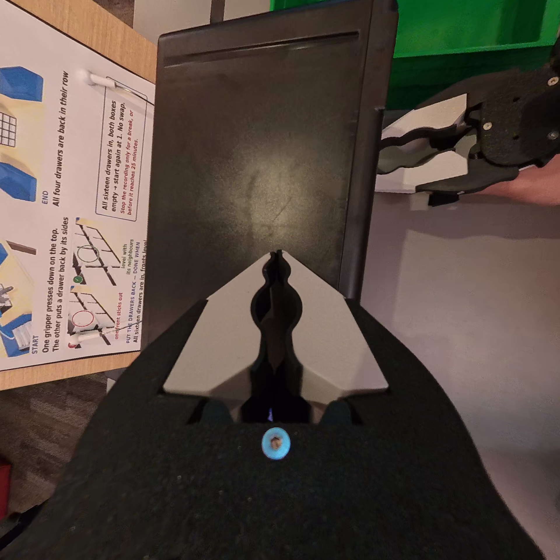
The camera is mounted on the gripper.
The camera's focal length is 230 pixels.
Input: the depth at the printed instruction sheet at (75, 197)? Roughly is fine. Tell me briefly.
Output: Approximately 21 centimetres.
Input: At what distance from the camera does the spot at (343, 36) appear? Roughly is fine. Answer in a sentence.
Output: The depth is 14 centimetres.
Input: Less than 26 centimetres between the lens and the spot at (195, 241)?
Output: yes
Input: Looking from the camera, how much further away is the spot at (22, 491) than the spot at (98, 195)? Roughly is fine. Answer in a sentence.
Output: The gap is 132 centimetres.
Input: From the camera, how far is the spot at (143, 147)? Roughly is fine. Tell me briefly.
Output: Around 24 centimetres.
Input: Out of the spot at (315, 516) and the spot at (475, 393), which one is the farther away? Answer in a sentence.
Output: The more distant is the spot at (475, 393).
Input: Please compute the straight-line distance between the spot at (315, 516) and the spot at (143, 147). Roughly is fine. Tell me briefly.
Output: approx 31 centimetres
